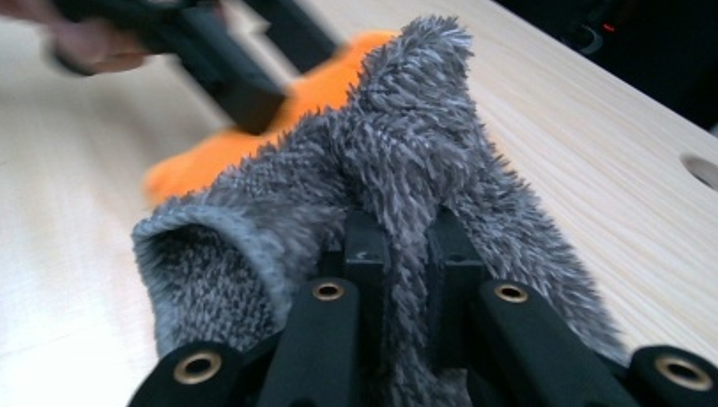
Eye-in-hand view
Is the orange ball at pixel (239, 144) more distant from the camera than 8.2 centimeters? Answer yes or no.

yes

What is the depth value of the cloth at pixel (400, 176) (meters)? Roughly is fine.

0.09 meters

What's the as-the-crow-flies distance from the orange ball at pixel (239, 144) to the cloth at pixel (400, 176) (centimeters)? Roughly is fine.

7 centimeters

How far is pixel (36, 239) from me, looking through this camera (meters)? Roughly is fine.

0.18 meters

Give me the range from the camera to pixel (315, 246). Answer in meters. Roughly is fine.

0.09 meters

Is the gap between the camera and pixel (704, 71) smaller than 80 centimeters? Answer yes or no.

no

